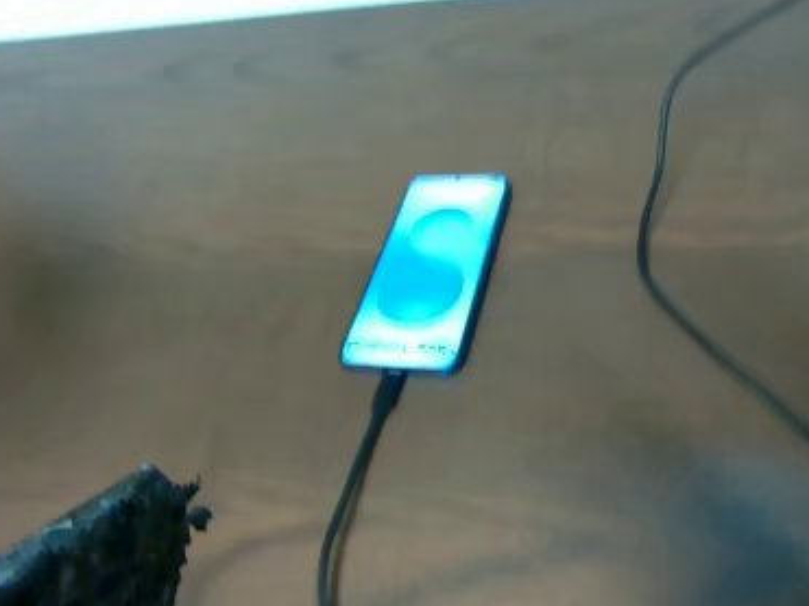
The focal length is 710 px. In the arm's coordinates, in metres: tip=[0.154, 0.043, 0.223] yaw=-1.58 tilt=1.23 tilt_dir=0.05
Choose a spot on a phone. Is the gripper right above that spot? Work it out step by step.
Phone: at (421, 299)
Where the gripper would land: below the picture
Offset right in the picture ≈ -0.088 m
Offset up in the picture ≈ 0.240 m
Picture right, in the arm's axes = (cos(yaw), sin(yaw)) = (cos(-1.58), sin(-1.58)) = (-0.009, -1.000)
Picture up, in the arm's axes = (-sin(yaw), cos(yaw)) = (1.000, -0.009)
Move = offset right · picture right + offset up · picture up = -0.088 · (-0.009, -1.000) + 0.240 · (1.000, -0.009) = (0.241, 0.086) m
Target = tip + move = (0.154, 0.043) + (0.241, 0.086) = (0.395, 0.129) m
Length of the move = √(0.241² + 0.086²) = 0.256 m
Lined up (within 0.02 m)? 0.256 ≥ 0.02, so no
